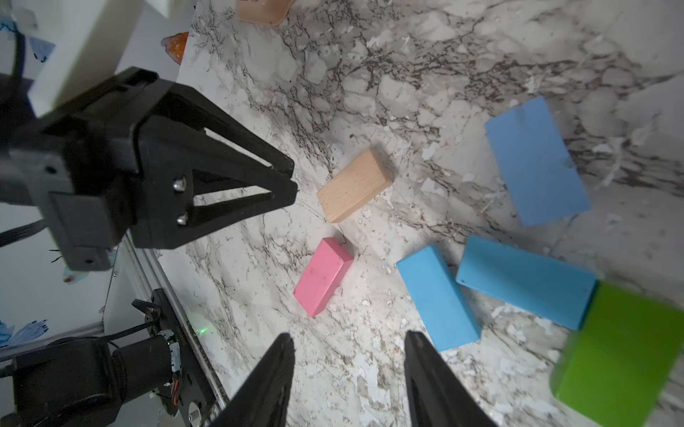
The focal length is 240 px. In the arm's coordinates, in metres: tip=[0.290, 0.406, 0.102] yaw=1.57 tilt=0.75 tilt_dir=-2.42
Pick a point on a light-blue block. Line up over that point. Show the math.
Light-blue block: pixel (450, 321)
Where the gripper would land: (408, 299)
Offset right in the image ≈ 0.027 m
Offset up in the image ≈ -0.009 m
Image right, in the arm's axes = (cos(yaw), sin(yaw)) = (cos(1.57), sin(1.57)) = (0.001, 1.000)
Image up, in the arm's axes = (-sin(yaw), cos(yaw)) = (-1.000, 0.001)
Move = offset right · image right + offset up · image up = 0.027 · (0.001, 1.000) + (-0.009) · (-1.000, 0.001) = (0.009, 0.027) m
Target = tip + move = (0.290, 0.406) + (0.009, 0.027) = (0.299, 0.433) m
Distance to move = √(0.009² + 0.027²) = 0.028 m
Lined up before the move (within 0.02 m)? 0.028 ≥ 0.02, so no
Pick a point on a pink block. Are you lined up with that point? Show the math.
Pink block: pixel (331, 260)
Where the gripper would land: (408, 299)
Offset right in the image ≈ -0.062 m
Offset up in the image ≈ 0.021 m
Image right, in the arm's axes = (cos(yaw), sin(yaw)) = (cos(1.57), sin(1.57)) = (0.001, 1.000)
Image up, in the arm's axes = (-sin(yaw), cos(yaw)) = (-1.000, 0.001)
Move = offset right · image right + offset up · image up = -0.062 · (0.001, 1.000) + 0.021 · (-1.000, 0.001) = (-0.021, -0.062) m
Target = tip + move = (0.290, 0.406) + (-0.021, -0.062) = (0.269, 0.344) m
Distance to move = √((-0.021)² + (-0.062)²) = 0.065 m
Lined up (within 0.02 m)? 0.065 ≥ 0.02, so no
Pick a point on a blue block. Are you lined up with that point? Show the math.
Blue block: pixel (542, 180)
Where the gripper would land: (408, 299)
Offset right in the image ≈ 0.075 m
Offset up in the image ≈ 0.069 m
Image right, in the arm's axes = (cos(yaw), sin(yaw)) = (cos(1.57), sin(1.57)) = (0.001, 1.000)
Image up, in the arm's axes = (-sin(yaw), cos(yaw)) = (-1.000, 0.001)
Move = offset right · image right + offset up · image up = 0.075 · (0.001, 1.000) + 0.069 · (-1.000, 0.001) = (-0.069, 0.075) m
Target = tip + move = (0.290, 0.406) + (-0.069, 0.075) = (0.221, 0.481) m
Distance to move = √((-0.069)² + 0.075²) = 0.102 m
Lined up (within 0.02 m)? 0.102 ≥ 0.02, so no
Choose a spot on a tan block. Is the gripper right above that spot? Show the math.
Tan block: pixel (359, 183)
Where the gripper would land: (408, 299)
Offset right in the image ≈ -0.036 m
Offset up in the image ≈ 0.078 m
Image right, in the arm's axes = (cos(yaw), sin(yaw)) = (cos(1.57), sin(1.57)) = (0.001, 1.000)
Image up, in the arm's axes = (-sin(yaw), cos(yaw)) = (-1.000, 0.001)
Move = offset right · image right + offset up · image up = -0.036 · (0.001, 1.000) + 0.078 · (-1.000, 0.001) = (-0.078, -0.036) m
Target = tip + move = (0.290, 0.406) + (-0.078, -0.036) = (0.212, 0.370) m
Distance to move = √((-0.078)² + (-0.036)²) = 0.086 m
Lined up (within 0.02 m)? 0.086 ≥ 0.02, so no
